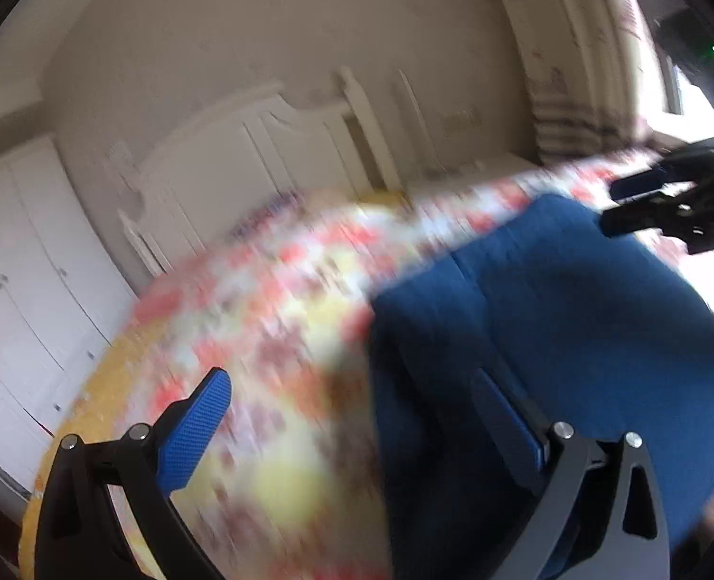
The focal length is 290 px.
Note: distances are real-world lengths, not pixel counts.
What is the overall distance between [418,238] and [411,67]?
0.95 metres

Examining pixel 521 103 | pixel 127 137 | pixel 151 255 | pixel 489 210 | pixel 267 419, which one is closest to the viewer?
pixel 267 419

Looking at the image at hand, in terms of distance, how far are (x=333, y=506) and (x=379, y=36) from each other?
137.5 centimetres

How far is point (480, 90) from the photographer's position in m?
0.95

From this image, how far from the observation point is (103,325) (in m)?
1.42

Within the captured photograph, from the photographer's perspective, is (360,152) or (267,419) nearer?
(267,419)

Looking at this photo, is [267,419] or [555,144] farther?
[555,144]

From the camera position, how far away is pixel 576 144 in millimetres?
715

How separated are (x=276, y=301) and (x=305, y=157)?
978mm

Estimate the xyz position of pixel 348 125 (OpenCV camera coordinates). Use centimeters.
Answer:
(-3.3, -67.6, 107.0)

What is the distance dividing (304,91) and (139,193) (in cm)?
106.9

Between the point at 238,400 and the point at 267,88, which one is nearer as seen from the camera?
the point at 238,400

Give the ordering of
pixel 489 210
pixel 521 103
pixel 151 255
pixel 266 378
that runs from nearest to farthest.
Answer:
pixel 266 378, pixel 489 210, pixel 521 103, pixel 151 255

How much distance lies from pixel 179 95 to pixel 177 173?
0.41 metres

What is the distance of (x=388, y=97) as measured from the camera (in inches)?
39.77

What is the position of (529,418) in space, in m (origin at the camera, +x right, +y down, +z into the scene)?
(0.051, 0.038, 0.070)

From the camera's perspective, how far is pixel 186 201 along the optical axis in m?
1.28

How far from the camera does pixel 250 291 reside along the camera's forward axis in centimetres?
41.7

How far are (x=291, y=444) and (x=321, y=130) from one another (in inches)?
46.35

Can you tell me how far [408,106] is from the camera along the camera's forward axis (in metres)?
1.03

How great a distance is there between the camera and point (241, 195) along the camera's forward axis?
49.85 inches

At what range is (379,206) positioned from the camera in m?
1.09

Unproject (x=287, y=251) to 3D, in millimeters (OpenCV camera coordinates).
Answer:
(-118, -66, 490)
